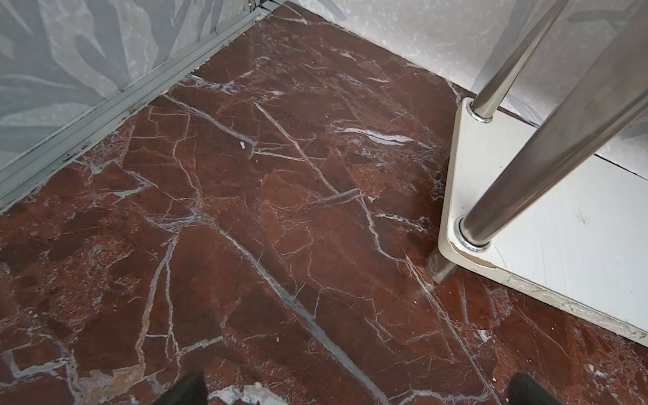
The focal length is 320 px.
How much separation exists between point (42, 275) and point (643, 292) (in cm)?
45.4

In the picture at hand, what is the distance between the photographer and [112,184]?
0.924ft

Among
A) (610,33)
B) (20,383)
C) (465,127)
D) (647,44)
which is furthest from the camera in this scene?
(610,33)

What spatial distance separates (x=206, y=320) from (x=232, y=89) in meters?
0.24

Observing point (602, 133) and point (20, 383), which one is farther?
point (20, 383)

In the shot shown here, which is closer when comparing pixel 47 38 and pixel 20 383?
pixel 20 383

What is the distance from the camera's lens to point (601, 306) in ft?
0.72

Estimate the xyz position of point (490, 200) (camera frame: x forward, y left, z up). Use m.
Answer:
(0.206, -0.115, 0.001)

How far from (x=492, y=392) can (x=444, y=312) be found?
0.217ft

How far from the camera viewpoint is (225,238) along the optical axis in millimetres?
272

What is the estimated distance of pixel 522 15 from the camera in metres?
0.43

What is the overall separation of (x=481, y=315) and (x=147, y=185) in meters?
0.31

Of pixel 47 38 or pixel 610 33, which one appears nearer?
pixel 47 38

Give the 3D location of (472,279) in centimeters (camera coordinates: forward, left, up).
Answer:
(29.0, -14.4, -7.0)

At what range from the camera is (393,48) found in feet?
1.73

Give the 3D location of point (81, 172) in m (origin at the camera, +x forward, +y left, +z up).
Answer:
(0.283, 0.194, 0.022)

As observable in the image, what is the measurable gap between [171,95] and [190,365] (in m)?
0.25

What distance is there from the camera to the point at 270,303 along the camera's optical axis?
0.812ft

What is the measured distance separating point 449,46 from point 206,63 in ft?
1.18

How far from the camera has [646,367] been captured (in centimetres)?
26.8

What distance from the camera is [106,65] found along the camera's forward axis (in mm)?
381

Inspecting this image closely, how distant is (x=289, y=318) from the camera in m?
0.24

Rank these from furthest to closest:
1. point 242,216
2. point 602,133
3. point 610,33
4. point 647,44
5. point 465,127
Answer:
point 610,33, point 465,127, point 242,216, point 602,133, point 647,44
